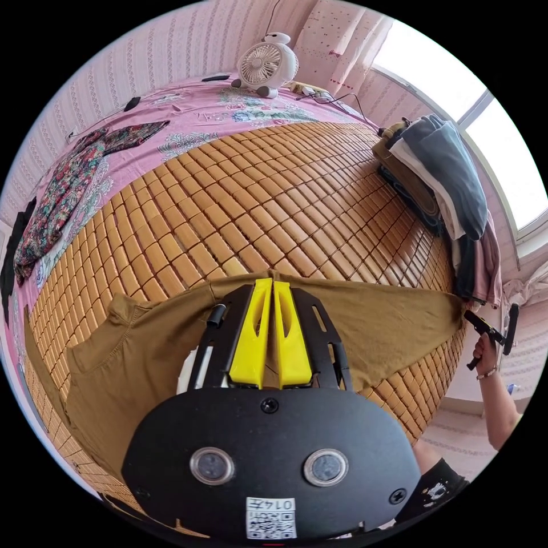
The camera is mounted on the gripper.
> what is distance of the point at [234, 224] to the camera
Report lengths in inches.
The depth is 7.5in.
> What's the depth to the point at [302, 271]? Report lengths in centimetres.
It's about 19.2cm away.
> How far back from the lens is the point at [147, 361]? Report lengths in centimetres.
Somewhere near 12.7cm.
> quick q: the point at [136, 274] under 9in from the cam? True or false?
True.
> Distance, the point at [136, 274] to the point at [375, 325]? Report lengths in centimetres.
The distance is about 32.0cm.
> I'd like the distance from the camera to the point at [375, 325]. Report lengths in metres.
0.195m.
